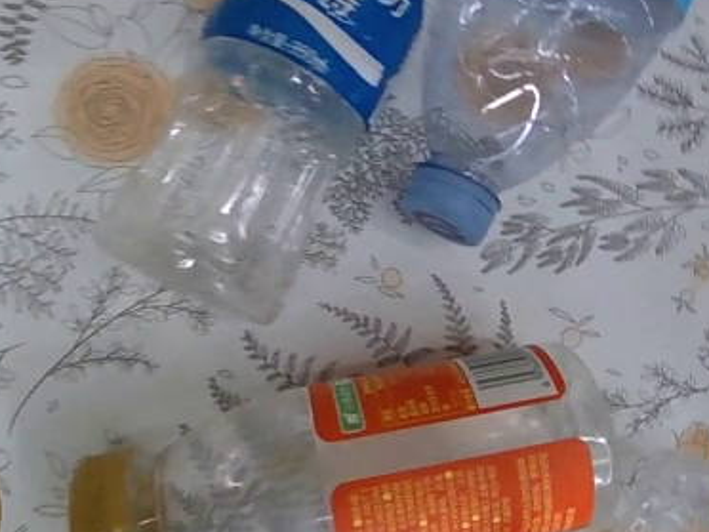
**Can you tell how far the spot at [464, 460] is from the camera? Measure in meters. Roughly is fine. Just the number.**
0.21

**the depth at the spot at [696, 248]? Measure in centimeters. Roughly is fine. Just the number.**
30

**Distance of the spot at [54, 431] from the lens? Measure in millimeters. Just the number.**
250

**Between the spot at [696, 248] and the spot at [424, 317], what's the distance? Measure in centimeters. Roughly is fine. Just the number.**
12

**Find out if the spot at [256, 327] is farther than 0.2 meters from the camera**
Yes

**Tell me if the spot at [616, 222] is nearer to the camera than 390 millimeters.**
Yes

